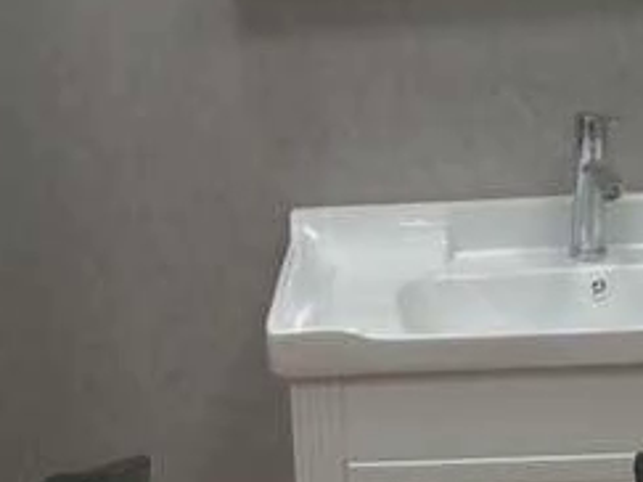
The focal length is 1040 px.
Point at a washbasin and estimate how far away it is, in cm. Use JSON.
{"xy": [456, 287], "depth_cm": 131.4}
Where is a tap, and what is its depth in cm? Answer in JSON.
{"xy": [596, 181], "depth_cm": 128.7}
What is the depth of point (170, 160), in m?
1.404
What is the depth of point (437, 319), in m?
1.278
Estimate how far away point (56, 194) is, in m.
1.415
